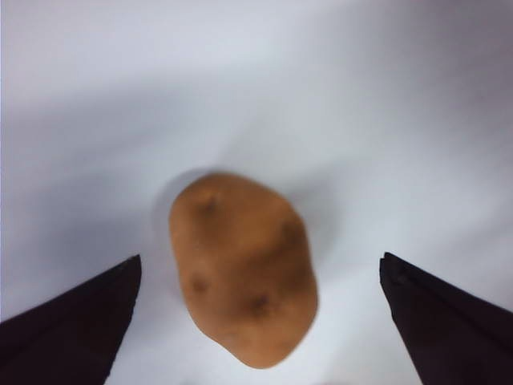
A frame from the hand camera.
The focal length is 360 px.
| the smooth tan potato span (metres) | 0.093 |
| the smooth tan potato span across (metres) | 0.064 |
| the smooth tan potato depth (from camera) (metres) | 0.158 |
